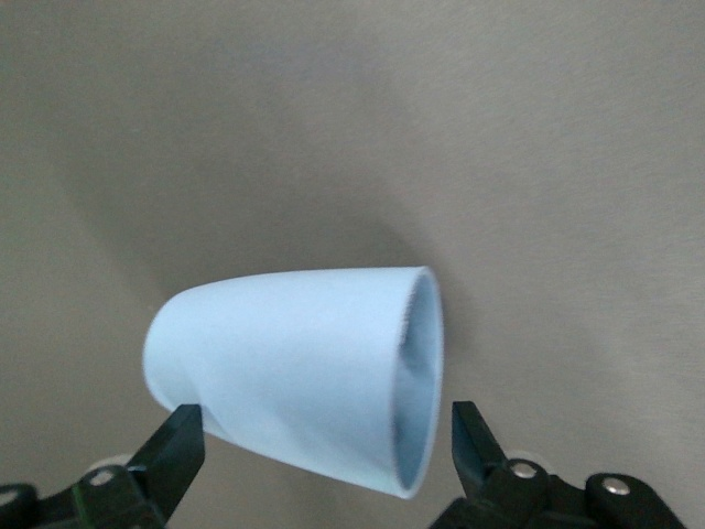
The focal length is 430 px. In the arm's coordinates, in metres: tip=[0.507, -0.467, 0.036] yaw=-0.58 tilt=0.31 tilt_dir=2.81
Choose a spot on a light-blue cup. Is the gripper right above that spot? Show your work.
Light-blue cup: at (297, 369)
Going straight down, the gripper lands at: (329, 430)
Error right in the picture ~ 0.002 m
Error up in the picture ~ 0.037 m
Picture right, in the arm's axes = (cos(yaw), sin(yaw)) = (cos(-0.58), sin(-0.58)) = (0.836, -0.548)
Picture up, in the arm's axes = (-sin(yaw), cos(yaw)) = (0.548, 0.836)
Move = error right * picture right + error up * picture up = 0.002 * (0.836, -0.548) + 0.037 * (0.548, 0.836) = (0.022, 0.030) m
Goal = tip + move = (0.507, -0.467) + (0.022, 0.030) = (0.529, -0.437) m
Distance to move = sqrt(0.022**2 + 0.030**2) = 0.037 m
Lined up (within 0.02 m)? 0.037 >= 0.02, so no
